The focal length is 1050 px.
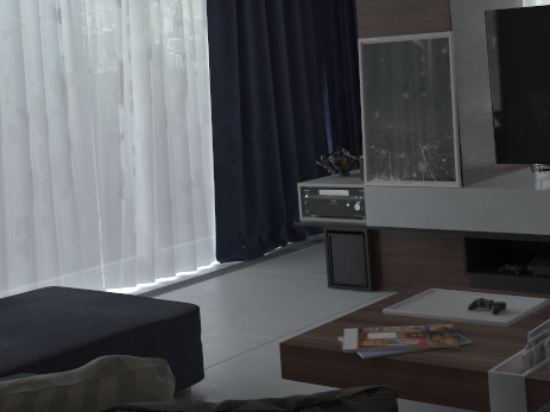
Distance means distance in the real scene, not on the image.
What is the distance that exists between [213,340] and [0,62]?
162 centimetres

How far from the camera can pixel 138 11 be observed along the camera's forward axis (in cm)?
547

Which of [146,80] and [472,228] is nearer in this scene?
[472,228]

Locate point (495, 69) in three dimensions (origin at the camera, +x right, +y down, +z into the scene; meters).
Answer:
(1.01, -0.62, 4.77)

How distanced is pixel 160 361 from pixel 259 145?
4527 mm

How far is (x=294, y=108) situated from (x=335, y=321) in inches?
138

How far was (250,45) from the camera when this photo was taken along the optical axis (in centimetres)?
617

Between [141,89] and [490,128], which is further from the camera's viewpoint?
[141,89]

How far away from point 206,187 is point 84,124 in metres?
1.03

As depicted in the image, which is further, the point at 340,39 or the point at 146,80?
the point at 340,39

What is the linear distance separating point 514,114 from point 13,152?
231cm

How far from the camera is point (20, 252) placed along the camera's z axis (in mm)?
4946

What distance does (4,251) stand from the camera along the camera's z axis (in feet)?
15.8

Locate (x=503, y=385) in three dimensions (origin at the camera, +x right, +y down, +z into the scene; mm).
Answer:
(545, 421, 2637)

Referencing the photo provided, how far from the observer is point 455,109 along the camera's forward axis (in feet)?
15.5

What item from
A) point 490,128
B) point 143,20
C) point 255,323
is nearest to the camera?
point 255,323

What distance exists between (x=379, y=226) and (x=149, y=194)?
1282 millimetres

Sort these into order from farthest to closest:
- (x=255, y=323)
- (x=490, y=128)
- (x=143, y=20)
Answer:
(x=143, y=20)
(x=490, y=128)
(x=255, y=323)

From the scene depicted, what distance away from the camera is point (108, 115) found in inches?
211

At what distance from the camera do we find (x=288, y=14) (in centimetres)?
652

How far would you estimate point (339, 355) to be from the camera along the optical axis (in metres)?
2.92

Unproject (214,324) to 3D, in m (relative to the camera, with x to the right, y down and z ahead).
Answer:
(-0.27, 0.51, 4.72)

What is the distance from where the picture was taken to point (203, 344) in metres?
4.40
